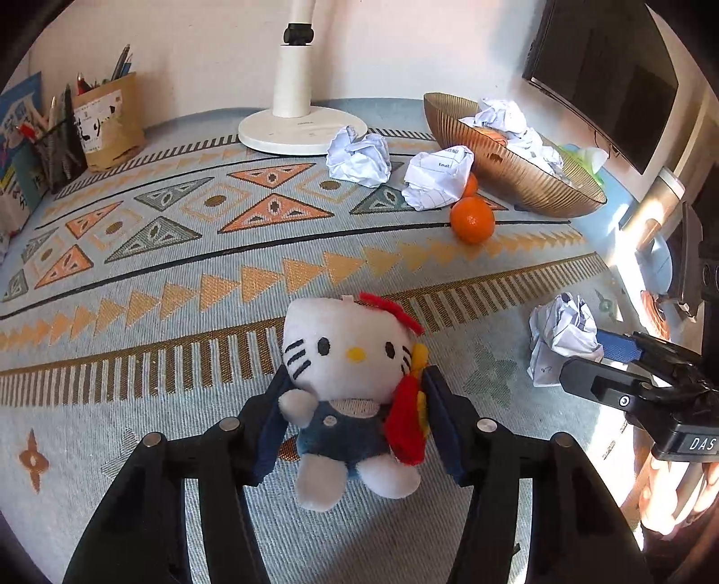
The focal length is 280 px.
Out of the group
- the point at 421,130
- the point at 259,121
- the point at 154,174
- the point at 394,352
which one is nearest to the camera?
the point at 394,352

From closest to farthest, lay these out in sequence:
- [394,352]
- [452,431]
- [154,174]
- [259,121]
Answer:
[452,431] < [394,352] < [154,174] < [259,121]

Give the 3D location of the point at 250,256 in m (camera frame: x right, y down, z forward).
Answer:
(-0.069, -0.028, 0.168)

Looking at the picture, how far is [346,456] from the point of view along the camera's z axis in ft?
0.267

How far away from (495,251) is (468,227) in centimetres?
4.2

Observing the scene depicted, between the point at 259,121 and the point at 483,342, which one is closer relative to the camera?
the point at 483,342

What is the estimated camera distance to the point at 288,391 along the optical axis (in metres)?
0.093

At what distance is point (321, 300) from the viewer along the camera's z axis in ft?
0.372

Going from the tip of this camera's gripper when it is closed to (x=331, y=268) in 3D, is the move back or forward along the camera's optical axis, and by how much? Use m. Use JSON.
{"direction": "forward", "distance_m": 0.041}

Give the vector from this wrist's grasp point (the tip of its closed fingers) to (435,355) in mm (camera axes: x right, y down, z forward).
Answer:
(44, -4, 16)

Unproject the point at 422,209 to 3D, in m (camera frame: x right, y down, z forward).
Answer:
(0.056, -0.076, 0.220)

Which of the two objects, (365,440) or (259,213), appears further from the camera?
(259,213)

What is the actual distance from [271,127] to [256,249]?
7.52 inches

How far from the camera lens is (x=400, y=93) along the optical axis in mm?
370

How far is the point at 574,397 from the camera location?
140 millimetres

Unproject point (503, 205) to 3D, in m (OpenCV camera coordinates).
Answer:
(0.166, -0.106, 0.269)

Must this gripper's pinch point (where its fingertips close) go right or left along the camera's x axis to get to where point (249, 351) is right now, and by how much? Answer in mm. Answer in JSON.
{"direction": "left", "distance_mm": 54}

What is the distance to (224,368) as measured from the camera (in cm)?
12.4

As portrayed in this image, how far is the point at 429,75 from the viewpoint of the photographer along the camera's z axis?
34.6cm

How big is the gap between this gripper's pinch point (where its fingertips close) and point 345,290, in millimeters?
52

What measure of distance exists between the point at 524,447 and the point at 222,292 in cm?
16.3

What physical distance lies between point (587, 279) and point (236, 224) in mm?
346

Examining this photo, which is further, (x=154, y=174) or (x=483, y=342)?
(x=154, y=174)

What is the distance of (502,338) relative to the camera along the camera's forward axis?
160mm

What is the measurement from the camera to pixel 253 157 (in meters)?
0.246

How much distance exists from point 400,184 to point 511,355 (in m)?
0.184

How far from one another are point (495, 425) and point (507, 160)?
8.84 inches
